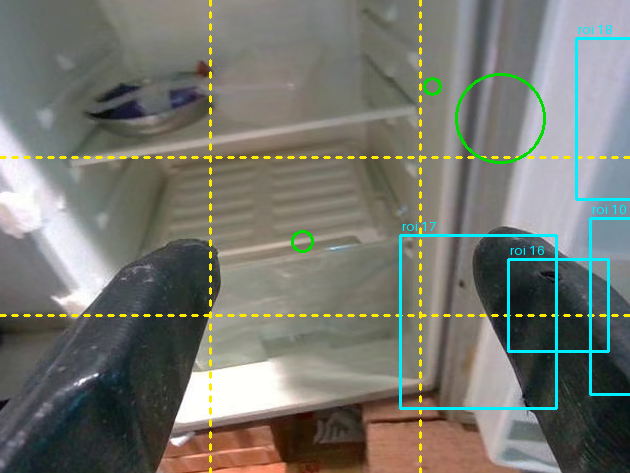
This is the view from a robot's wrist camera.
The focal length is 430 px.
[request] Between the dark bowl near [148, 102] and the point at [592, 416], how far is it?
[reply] around 51.2 cm
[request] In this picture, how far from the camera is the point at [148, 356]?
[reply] around 6.5 cm
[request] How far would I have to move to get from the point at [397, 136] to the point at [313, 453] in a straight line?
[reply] around 57.8 cm
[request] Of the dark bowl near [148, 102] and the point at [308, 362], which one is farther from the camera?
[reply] the point at [308, 362]
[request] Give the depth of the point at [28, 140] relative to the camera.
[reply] around 41.0 cm
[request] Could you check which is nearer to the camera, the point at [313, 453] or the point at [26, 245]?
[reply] the point at [26, 245]
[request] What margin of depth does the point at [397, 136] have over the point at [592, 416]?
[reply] around 46.9 cm
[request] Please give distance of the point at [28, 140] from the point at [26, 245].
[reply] around 10.2 cm
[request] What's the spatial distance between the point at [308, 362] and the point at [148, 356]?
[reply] around 62.4 cm
